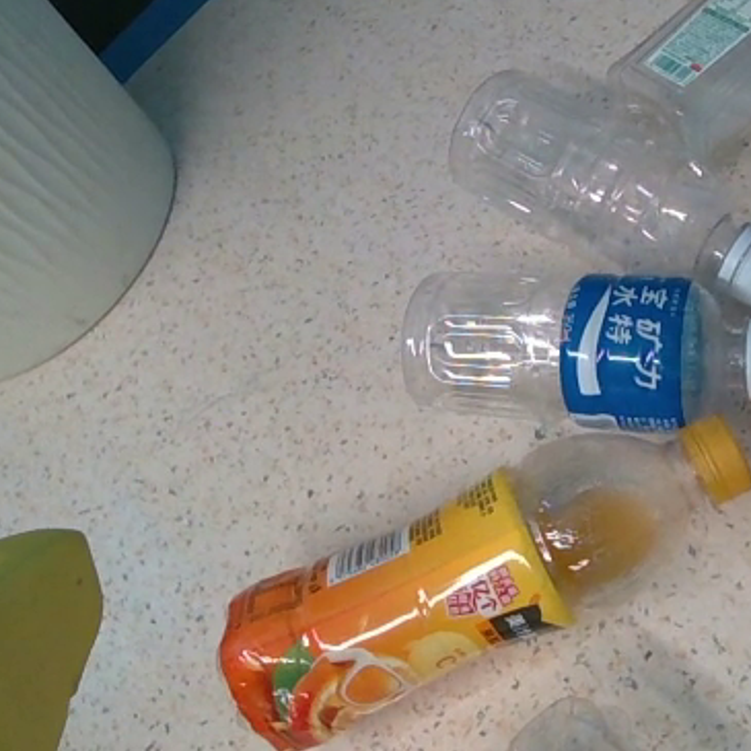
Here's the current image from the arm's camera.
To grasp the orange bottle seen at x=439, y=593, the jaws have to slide left.
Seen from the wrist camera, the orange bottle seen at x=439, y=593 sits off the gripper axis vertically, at 6.0 inches down.
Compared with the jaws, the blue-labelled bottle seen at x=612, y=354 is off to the right.
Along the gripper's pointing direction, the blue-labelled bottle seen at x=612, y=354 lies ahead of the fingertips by 7.4 inches.
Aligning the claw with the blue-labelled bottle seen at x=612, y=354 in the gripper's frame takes 1.8 inches right and 3.5 inches down.
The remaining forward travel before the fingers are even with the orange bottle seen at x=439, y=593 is 5.2 inches.
